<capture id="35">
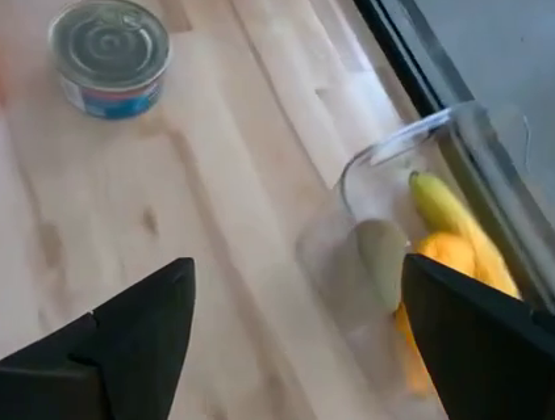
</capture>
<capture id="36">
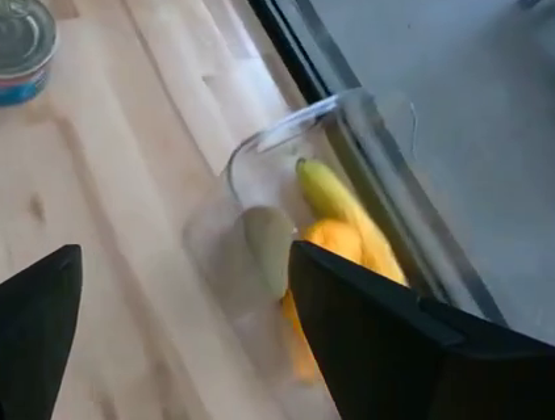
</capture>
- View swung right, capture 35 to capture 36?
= yes
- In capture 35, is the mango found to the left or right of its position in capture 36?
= right
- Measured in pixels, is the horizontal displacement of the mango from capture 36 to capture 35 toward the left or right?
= right
